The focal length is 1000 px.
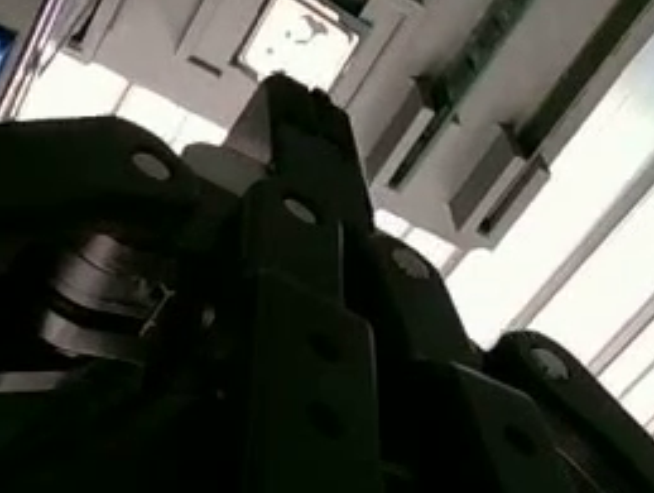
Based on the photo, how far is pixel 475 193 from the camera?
35.0 centimetres

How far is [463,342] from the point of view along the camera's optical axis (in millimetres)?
120

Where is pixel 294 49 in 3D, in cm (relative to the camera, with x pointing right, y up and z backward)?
(-1.1, 6.5, -33.0)

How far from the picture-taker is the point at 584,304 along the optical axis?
1.316 feet

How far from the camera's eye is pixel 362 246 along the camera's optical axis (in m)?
0.13

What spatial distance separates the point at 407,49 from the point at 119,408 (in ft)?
0.88

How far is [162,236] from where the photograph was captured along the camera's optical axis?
0.11 m

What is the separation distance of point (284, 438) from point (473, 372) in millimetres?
32

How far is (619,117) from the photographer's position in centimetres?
36.2

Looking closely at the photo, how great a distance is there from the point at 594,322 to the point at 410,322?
304 millimetres

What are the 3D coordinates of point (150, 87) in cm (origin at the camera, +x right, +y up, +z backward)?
(-6.2, 5.6, -34.3)

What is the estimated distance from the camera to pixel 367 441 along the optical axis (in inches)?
3.37

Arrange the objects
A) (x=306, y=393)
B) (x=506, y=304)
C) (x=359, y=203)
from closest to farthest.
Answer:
(x=306, y=393) → (x=359, y=203) → (x=506, y=304)

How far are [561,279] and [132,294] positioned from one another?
0.30 m

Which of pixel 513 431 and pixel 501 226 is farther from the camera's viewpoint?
pixel 501 226

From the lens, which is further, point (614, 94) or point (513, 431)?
point (614, 94)

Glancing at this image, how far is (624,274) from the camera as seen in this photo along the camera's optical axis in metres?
0.40

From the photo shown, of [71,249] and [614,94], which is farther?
[614,94]

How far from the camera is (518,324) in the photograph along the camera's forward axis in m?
0.41

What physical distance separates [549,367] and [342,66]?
0.22 meters

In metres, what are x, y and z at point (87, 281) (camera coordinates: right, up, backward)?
(-0.027, -0.004, -0.109)

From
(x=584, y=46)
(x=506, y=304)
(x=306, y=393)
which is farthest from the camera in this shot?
(x=506, y=304)
